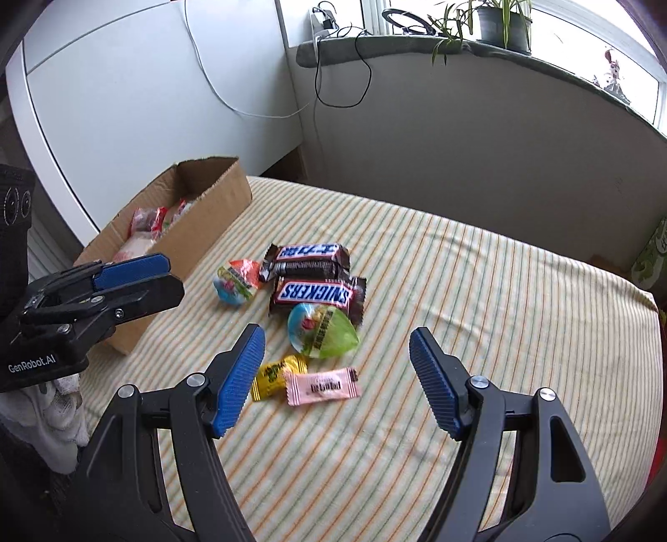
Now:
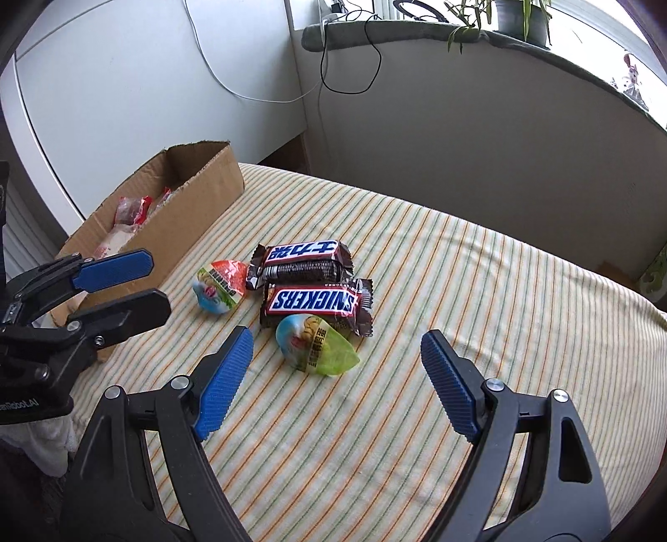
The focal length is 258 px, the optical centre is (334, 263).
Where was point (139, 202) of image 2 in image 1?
[155, 212]
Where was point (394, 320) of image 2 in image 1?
[386, 303]
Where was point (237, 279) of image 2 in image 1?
[252, 275]
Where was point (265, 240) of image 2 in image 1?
[275, 242]
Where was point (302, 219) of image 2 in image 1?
[305, 223]
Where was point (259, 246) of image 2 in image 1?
[272, 245]
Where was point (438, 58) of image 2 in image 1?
[424, 71]
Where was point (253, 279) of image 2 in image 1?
[265, 273]
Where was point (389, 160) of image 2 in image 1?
[382, 169]
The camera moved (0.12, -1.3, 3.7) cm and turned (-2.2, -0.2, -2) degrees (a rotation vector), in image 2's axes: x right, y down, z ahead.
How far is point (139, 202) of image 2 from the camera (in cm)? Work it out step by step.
In image 1: (155, 212)
Lens distortion: too large to triangulate
Estimated depth ≈ 24.3 cm
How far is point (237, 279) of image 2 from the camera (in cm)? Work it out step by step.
In image 1: (252, 275)
Lens distortion: small
Without the rotation = (252, 275) rotated by (2.2, 0.2, 2) degrees = (253, 262)
Shift in y = 262 - 279 = -17 px
Pixels from centre = 262 - 263 = -1 px
Depth = (focal length × move down - pixels from centre × move ahead) / shift = (258 × (-1.3) - (-1) × 3.7) / (-17) = (-335.4 - (-3.7)) / (-17) = -331.7 / (-17) = 19.5 cm
